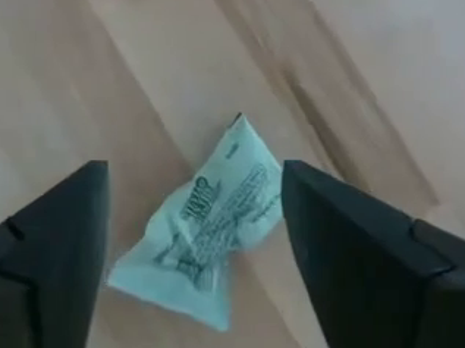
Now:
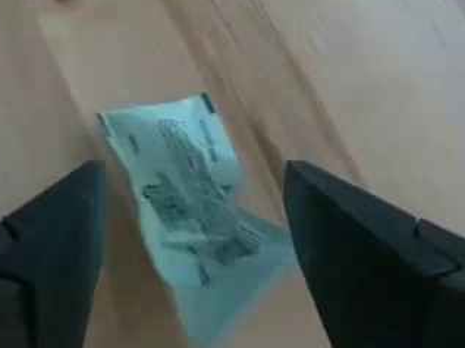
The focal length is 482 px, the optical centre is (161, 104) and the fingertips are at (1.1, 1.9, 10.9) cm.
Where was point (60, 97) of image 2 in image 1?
[120, 70]
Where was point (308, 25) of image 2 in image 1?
out of view
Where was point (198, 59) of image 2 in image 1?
[235, 23]
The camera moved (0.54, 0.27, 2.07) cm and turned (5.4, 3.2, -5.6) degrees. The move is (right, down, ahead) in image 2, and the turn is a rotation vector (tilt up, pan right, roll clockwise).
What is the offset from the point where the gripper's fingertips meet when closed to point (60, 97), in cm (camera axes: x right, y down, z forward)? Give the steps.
Same point in image 1: (120, 70)
Lens distortion: small
With the camera's turn undone = (120, 70) rotated by (-5.4, -3.2, 5.6) degrees = (94, 110)
Disparity in x = 94 - 60 = 34 px
Pixels from centre = 94 - 161 = -67 px
Depth = (focal length · move right - pixels from centre · move ahead) / disparity = (482 · 0.54 - (-67) · 2.07) / 34 = (260.28 - (-138.69)) / 34 = 398.97 / 34 = 11.7 cm
Right of the camera = (x - centre x) · depth / focal length = (60 - 161) · 11.7 / 482 = -2.5 cm
Down from the camera = (y - centre y) · depth / focal length = (97 - 104) · 11.7 / 482 = -0.2 cm
Offset = (right, down, depth) - fingertips = (-2.5, -0.2, 11.7) - (1.1, 1.9, 10.9) = (-3.6, -2.1, 0.8) cm
Would the fingertips close on that exact spot? maybe
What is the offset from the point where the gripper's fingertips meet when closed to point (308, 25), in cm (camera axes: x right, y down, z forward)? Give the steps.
Same point in image 1: out of view, so can't triangulate
Estimated depth ≈ 13.6 cm
Right of the camera = (x - centre x) · depth / focal length = (308 - 161) · 13.6 / 482 = 4.1 cm
Down from the camera = (y - centre y) · depth / focal length = (25 - 104) · 13.6 / 482 = -2.2 cm
Offset = (right, down, depth) - fingertips = (4.1, -2.2, 13.6) - (1.1, 1.9, 10.9) = (3.0, -4.1, 2.7) cm
Would the fingertips close on that exact spot? no
